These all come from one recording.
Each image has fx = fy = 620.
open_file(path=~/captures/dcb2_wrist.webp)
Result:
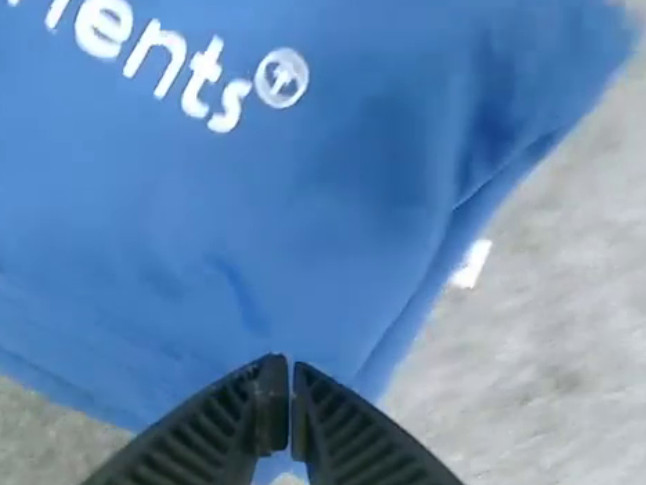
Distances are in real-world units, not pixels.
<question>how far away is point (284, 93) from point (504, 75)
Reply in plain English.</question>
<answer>I'd say 0.070 m.</answer>
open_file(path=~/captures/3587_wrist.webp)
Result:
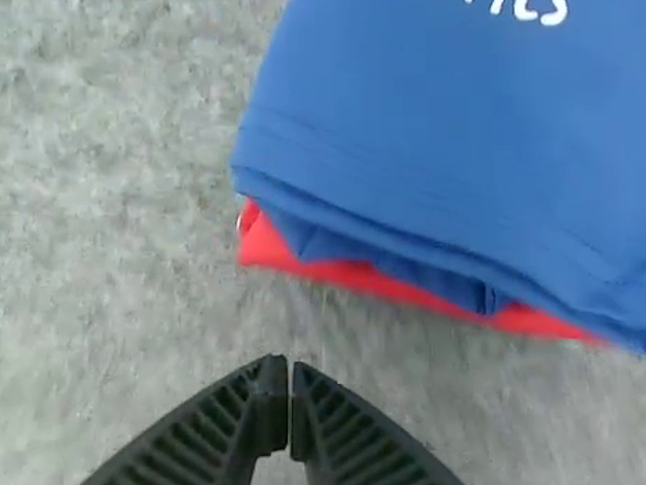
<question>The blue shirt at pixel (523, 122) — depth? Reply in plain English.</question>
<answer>It's roughly 0.171 m from the lens.</answer>
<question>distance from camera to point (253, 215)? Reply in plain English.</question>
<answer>It's about 0.207 m away.</answer>
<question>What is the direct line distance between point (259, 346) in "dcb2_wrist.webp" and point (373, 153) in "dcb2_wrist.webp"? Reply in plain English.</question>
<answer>approx 0.073 m</answer>
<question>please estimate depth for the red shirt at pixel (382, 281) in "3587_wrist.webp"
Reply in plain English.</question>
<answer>Roughly 0.196 m.</answer>
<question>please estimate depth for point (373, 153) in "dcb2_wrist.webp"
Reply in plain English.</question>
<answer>Roughly 0.197 m from the viewpoint.</answer>
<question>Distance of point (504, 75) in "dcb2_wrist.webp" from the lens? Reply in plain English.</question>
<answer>0.200 m, roughly.</answer>
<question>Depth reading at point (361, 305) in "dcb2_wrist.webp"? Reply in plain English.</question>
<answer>Roughly 0.207 m from the viewpoint.</answer>
